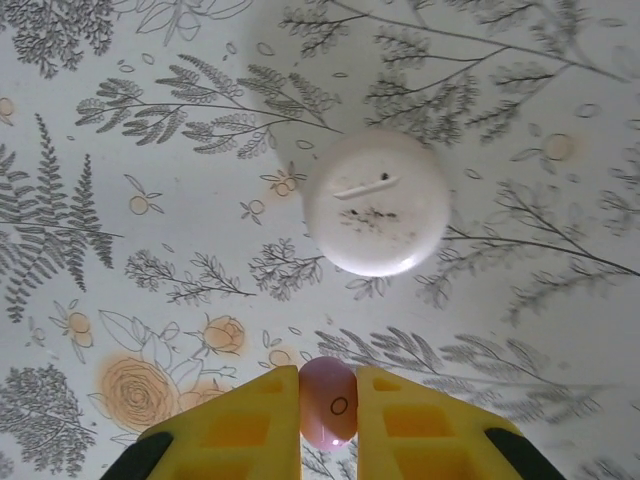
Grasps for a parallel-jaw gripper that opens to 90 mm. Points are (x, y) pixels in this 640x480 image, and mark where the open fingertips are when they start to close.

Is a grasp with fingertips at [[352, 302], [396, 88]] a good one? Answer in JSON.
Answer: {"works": true}

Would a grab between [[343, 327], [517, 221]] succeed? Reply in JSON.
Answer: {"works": false, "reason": "slips"}

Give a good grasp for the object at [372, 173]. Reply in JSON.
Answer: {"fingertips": [[293, 148], [459, 259]]}

